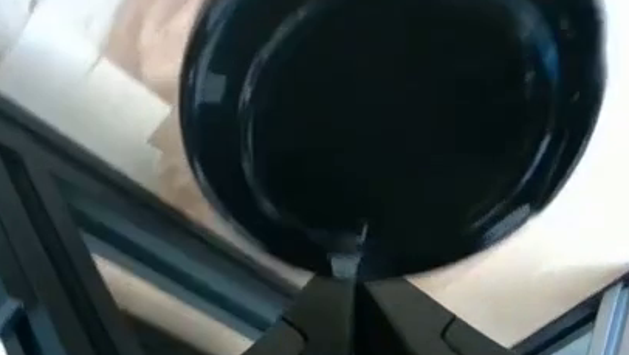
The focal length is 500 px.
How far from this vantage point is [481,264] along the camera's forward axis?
20.8 centimetres

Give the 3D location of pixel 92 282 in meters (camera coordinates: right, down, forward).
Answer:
(-0.058, 0.028, 0.130)

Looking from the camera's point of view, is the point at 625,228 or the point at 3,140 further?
the point at 625,228

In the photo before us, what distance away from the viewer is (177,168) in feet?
0.566

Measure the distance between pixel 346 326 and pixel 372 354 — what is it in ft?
0.044

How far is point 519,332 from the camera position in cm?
23.4

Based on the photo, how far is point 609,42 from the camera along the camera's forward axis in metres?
0.159

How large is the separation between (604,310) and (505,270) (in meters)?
0.047

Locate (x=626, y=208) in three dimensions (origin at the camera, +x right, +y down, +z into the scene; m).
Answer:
(0.124, 0.012, 0.198)

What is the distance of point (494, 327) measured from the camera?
232mm

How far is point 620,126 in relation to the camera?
17.7cm

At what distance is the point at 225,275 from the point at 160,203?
3.4cm

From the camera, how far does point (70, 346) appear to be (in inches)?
4.50

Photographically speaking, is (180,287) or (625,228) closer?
(180,287)

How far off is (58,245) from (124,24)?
65 millimetres

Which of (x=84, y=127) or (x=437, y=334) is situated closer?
(x=437, y=334)

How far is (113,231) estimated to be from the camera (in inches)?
6.32
